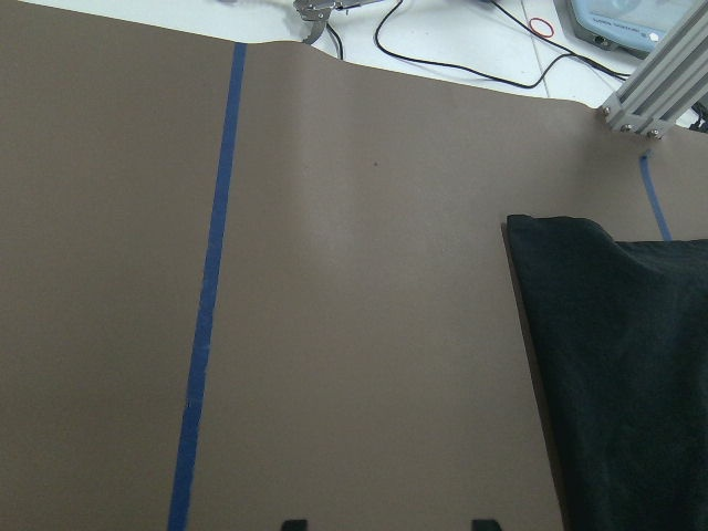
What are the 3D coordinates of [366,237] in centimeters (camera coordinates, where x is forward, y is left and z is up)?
(39.1, -0.9, 2.4)

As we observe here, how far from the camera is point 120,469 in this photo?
0.919ft

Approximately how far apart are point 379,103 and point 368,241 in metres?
0.148

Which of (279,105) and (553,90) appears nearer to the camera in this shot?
(279,105)

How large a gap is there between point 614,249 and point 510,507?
0.777 feet

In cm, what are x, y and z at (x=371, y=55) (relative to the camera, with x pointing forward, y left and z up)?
(65.2, -2.1, 26.9)

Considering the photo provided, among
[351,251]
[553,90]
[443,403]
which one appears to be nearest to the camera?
[443,403]

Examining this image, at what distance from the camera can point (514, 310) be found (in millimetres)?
394

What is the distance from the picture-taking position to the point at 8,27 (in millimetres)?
403

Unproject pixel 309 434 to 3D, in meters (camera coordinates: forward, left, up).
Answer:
(0.313, 0.028, -0.101)

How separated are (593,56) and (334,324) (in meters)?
0.666

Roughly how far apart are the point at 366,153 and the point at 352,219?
0.070 metres

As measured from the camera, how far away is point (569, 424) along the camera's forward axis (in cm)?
35.5

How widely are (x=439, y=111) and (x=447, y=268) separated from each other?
0.549ft

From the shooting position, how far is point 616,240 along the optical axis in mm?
458

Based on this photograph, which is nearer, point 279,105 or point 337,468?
point 337,468

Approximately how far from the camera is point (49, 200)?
343mm

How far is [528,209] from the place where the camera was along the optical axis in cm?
44.8

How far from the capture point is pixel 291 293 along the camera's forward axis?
35.4cm

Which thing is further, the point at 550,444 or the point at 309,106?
the point at 309,106

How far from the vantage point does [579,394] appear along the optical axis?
367 mm

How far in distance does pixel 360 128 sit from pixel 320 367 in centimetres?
21.6

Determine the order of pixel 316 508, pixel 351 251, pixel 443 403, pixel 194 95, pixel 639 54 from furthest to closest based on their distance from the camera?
1. pixel 639 54
2. pixel 194 95
3. pixel 351 251
4. pixel 443 403
5. pixel 316 508
